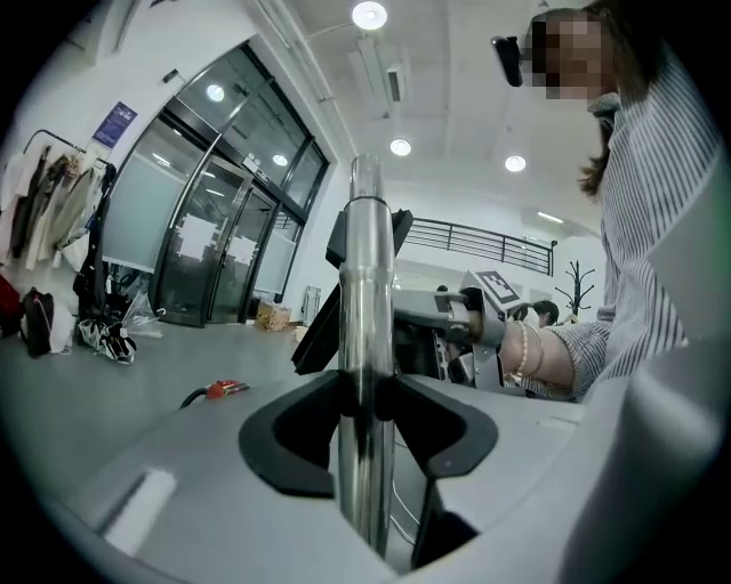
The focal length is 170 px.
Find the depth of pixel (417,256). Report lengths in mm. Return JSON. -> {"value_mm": 4343}
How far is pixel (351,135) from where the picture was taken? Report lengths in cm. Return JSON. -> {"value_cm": 362.9}
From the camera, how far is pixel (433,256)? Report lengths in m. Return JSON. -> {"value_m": 4.222}
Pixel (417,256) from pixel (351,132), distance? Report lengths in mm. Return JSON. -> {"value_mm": 3745}
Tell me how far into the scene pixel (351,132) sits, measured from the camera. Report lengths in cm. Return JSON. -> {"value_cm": 360.3}
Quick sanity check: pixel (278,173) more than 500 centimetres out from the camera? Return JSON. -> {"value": false}
